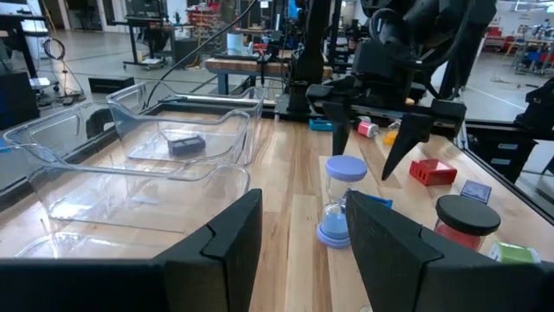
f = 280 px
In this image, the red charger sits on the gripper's right.
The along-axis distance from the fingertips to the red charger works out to 31.2 cm.
